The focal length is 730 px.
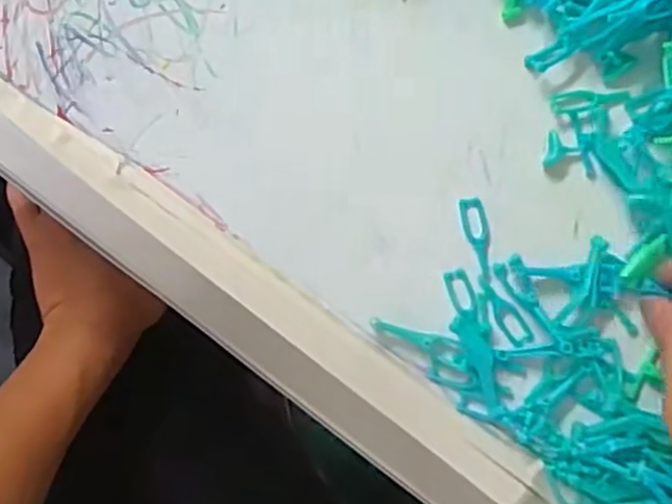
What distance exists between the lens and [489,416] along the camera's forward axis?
402 millimetres

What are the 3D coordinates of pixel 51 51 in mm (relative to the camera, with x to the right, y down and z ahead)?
(-158, -112, 376)

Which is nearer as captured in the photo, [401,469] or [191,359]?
[401,469]

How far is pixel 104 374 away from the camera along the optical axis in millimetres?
450

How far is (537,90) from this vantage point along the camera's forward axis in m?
0.398

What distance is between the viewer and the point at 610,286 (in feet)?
1.320

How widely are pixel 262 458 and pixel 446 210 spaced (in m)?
0.260

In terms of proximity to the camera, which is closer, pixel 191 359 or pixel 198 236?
pixel 198 236

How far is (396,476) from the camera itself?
40.5 centimetres

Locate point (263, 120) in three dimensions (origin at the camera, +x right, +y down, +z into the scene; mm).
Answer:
(-40, -72, 391)

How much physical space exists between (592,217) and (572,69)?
76 millimetres

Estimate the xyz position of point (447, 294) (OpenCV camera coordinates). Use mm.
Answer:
(53, 19, 401)

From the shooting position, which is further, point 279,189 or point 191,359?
point 191,359

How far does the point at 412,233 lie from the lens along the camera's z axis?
1.322 feet

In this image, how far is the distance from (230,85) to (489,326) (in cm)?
18.1

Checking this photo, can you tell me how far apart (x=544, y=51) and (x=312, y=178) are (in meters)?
0.133

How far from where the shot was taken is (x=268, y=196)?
395 millimetres

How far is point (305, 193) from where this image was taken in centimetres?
39.7

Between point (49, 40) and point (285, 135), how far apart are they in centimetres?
14.4

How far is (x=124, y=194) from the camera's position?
14.93 inches

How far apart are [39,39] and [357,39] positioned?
0.583 feet
